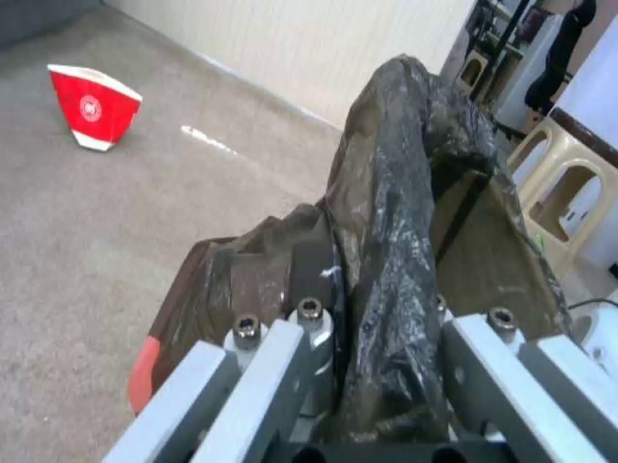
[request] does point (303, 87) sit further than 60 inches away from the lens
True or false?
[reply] false
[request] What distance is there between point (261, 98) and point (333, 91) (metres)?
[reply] 0.281 metres
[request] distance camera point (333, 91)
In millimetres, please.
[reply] 1229 millimetres
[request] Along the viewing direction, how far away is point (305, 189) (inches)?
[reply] 36.2 inches
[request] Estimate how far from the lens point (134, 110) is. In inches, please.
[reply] 25.7 inches
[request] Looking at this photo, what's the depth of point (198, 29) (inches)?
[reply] 43.1 inches
